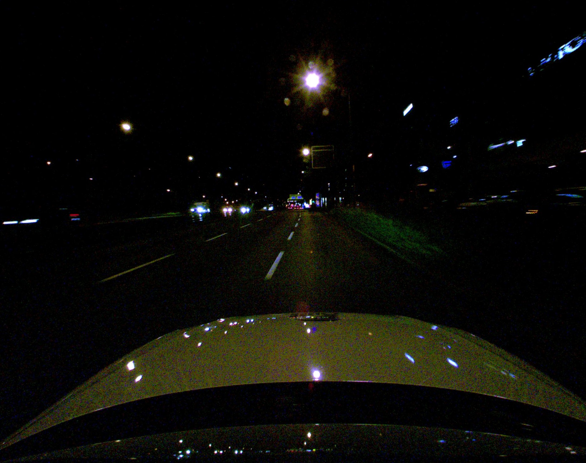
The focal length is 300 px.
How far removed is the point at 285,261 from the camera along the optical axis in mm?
7763

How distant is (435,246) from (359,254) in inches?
97.1

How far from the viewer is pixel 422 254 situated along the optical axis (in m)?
7.23

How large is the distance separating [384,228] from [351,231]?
12.8ft

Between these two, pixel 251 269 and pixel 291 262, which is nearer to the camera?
pixel 251 269

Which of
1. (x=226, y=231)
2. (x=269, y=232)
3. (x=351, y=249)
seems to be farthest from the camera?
(x=226, y=231)

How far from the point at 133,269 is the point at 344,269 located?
4.80 m

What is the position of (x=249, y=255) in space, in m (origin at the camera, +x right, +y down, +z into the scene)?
(-1.22, 0.66, 8.65)

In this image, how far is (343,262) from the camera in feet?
24.6

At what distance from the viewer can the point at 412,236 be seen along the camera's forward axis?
326 inches

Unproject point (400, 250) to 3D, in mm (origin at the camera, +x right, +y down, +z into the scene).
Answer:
(2925, 525, 8164)

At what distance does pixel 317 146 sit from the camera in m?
31.9

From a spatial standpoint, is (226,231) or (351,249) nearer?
(351,249)

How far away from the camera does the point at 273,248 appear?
985 centimetres

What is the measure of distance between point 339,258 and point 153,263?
4.69 m

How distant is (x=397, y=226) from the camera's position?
32.5 ft

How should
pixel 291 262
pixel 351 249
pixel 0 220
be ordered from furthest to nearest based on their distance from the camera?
pixel 0 220
pixel 351 249
pixel 291 262

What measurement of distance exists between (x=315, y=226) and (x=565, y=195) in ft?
39.0

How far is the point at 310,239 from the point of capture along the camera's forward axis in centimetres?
1194

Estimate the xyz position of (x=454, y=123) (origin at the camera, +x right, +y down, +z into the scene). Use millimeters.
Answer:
(3529, -2310, 6199)

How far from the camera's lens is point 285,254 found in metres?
8.78

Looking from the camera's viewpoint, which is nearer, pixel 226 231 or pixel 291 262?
pixel 291 262

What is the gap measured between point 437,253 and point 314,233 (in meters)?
8.02
